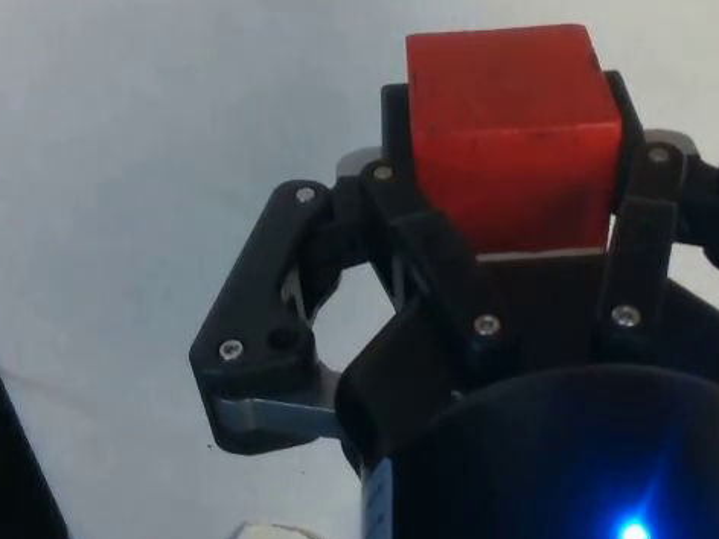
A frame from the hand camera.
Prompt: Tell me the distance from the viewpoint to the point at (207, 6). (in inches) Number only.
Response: 16.4

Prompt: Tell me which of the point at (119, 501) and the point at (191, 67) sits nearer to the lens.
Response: point at (191, 67)

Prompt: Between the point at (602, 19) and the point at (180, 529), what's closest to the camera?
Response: point at (602, 19)

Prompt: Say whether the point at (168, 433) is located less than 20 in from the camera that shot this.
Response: no

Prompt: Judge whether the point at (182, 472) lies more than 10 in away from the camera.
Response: yes

